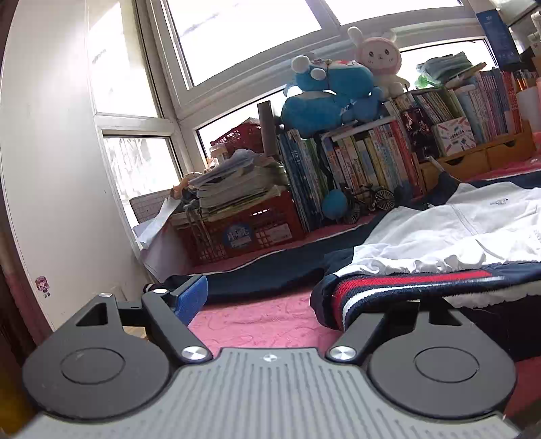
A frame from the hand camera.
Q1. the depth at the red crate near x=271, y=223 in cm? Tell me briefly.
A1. Somewhere near 68.9cm.

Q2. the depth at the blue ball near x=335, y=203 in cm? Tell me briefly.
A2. Somewhere near 62.9cm.

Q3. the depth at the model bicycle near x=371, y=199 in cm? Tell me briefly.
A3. Somewhere near 64.5cm.

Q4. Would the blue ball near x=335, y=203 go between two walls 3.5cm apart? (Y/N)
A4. N.

